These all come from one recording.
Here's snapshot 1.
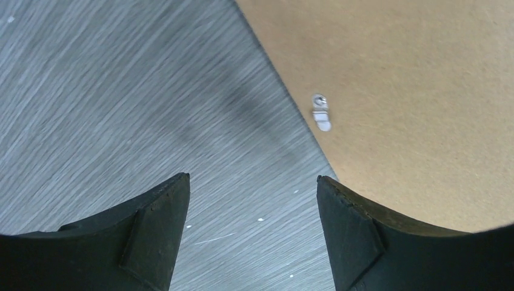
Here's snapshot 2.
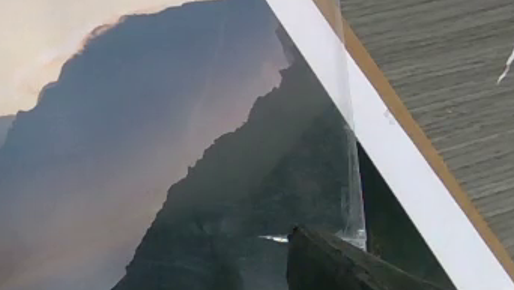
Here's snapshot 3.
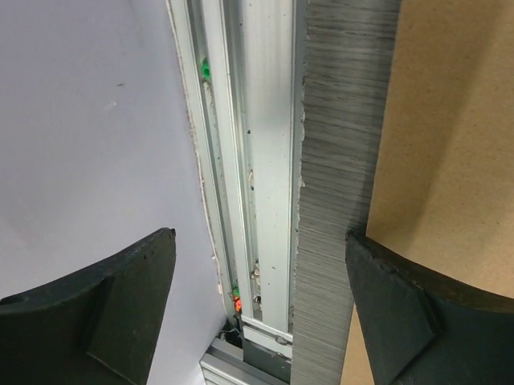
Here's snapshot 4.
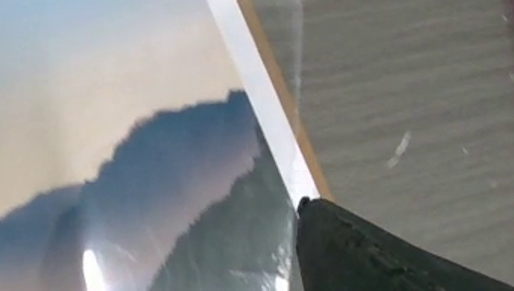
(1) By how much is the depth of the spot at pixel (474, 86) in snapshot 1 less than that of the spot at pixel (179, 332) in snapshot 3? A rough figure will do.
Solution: 6 inches
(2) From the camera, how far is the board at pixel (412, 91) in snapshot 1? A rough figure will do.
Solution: 6 inches
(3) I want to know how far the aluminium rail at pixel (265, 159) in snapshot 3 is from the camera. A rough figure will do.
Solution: 7 inches
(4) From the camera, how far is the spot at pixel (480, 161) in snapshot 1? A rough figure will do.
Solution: 7 inches
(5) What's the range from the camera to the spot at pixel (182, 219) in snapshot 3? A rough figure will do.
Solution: 10 inches
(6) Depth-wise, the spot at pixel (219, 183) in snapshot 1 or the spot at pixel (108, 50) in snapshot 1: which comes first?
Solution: the spot at pixel (108, 50) in snapshot 1
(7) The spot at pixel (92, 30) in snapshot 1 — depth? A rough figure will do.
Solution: 5 inches
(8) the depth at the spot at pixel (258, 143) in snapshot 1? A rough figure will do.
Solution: 6 inches
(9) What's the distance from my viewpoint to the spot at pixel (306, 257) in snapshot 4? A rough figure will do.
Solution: 6 inches
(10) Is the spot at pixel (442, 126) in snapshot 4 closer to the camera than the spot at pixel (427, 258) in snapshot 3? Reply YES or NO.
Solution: NO
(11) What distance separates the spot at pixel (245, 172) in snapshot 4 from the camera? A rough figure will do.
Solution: 13 inches
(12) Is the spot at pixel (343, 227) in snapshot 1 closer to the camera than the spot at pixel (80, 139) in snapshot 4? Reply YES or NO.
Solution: YES
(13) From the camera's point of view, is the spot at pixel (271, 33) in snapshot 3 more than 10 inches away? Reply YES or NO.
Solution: NO
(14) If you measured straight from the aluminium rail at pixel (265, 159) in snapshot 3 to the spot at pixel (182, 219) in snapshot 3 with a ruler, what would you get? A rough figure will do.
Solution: 4 inches
